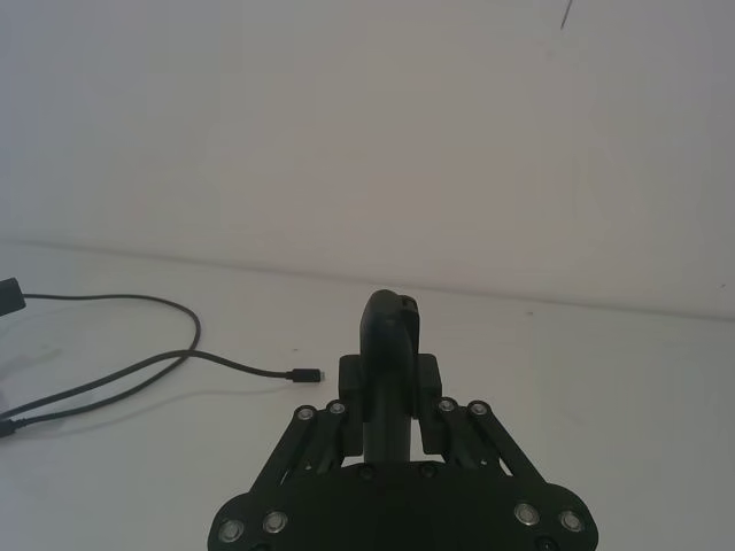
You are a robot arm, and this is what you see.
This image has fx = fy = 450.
Operator: Depth to point (575, 55), please. (Unit: m) Just the number.
Robot: 0.418
Operator: In terms of distance to the camera, which is greater: point (570, 24) or point (632, 320)?
Robot: point (632, 320)
Operator: Next: point (172, 488) or point (621, 125), which is closer to the camera?
Robot: point (172, 488)
Operator: Which is farther out, point (503, 344) or point (196, 265)?
Robot: point (196, 265)
Operator: Please give distance of point (632, 320) from point (172, 488). (Unit: m) Just the number.
Robot: 0.485
Operator: Any idea how far point (570, 24) is from point (196, 265) in m? Just the number.
Robot: 0.520
